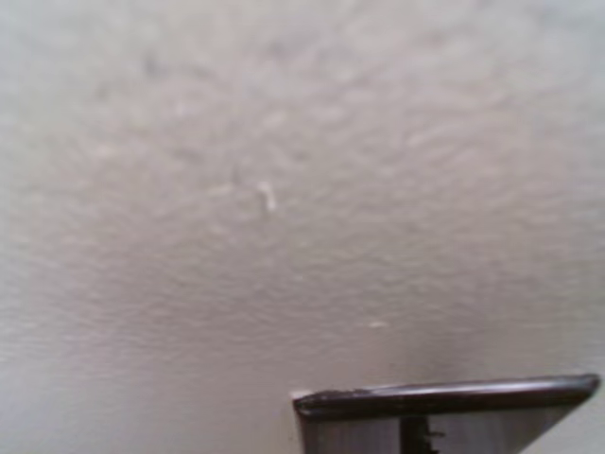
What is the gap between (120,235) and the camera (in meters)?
0.08

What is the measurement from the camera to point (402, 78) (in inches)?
2.45

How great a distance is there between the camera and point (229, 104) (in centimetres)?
6.4

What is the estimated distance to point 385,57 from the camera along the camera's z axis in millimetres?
60

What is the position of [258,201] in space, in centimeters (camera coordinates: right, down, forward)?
(-0.7, -0.4, 7.6)

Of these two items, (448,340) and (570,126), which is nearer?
(570,126)

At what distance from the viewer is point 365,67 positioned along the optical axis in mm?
61

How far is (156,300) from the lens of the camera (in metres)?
0.09

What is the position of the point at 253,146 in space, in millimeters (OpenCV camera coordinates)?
(-7, -10, 68)

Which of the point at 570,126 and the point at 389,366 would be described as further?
the point at 389,366

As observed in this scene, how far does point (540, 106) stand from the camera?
0.218 ft

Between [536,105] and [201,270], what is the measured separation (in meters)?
0.05

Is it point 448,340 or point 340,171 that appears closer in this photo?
point 340,171

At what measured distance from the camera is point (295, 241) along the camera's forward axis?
3.27 inches

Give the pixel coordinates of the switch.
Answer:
(444, 394)

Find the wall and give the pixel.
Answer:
[284, 188]

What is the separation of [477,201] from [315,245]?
0.078ft

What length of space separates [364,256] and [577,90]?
0.122ft

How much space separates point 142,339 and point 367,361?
45mm
